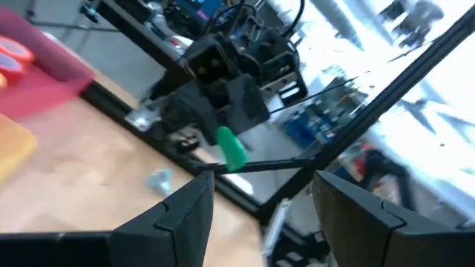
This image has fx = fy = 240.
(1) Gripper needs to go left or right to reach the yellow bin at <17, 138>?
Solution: Left.
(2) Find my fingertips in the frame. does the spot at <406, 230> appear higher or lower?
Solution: Lower.
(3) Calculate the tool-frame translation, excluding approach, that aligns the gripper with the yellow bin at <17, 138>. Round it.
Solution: Left by 27 centimetres, then down by 4 centimetres.
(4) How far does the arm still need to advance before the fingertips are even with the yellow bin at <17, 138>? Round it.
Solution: 16 centimetres.
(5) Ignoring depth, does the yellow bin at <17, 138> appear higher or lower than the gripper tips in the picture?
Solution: Higher.
